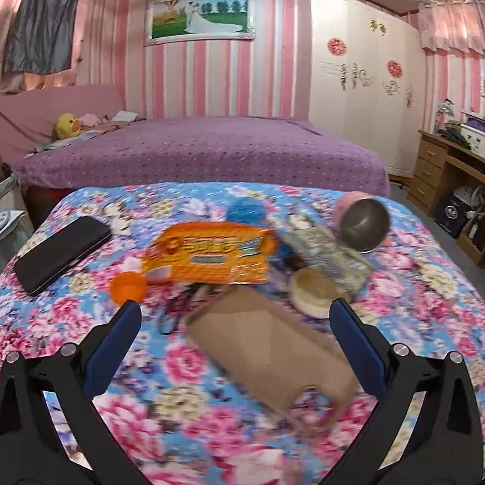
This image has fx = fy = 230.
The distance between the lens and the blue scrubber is 251 millimetres.
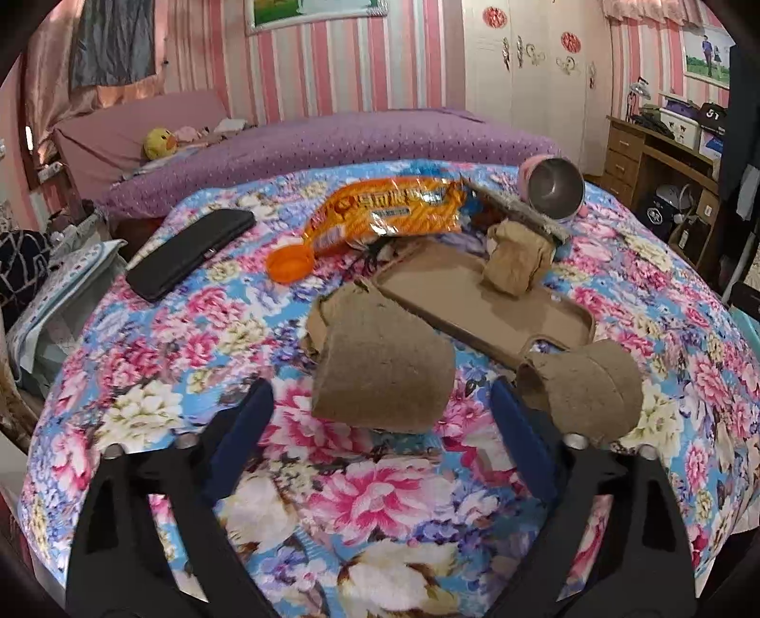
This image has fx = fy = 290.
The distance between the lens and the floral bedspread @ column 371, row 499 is 93 millimetres.
